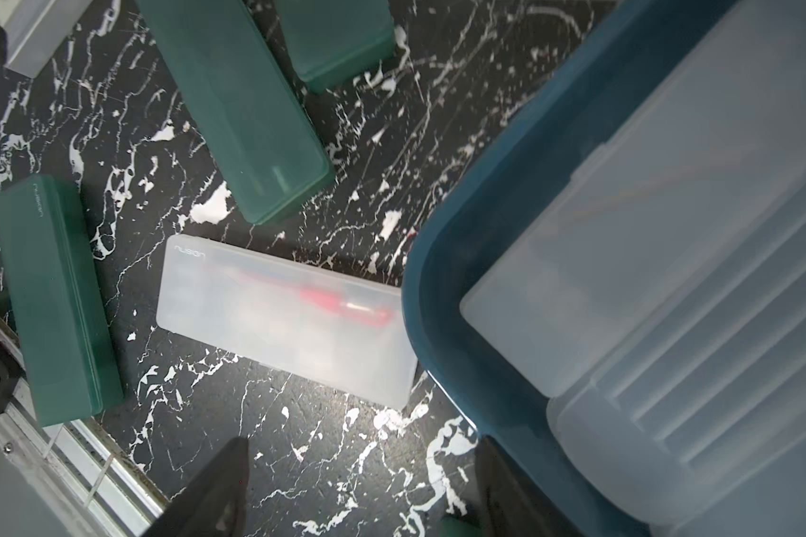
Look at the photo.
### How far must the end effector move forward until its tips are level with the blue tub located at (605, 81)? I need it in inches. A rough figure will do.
Still 4 in.

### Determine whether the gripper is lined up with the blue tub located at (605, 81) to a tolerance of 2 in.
No.

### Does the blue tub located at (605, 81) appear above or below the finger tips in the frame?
The blue tub located at (605, 81) appears above the finger tips in the frame.

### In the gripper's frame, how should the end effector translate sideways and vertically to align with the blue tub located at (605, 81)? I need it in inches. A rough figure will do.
Shift 4 in to the right and 4 in up.

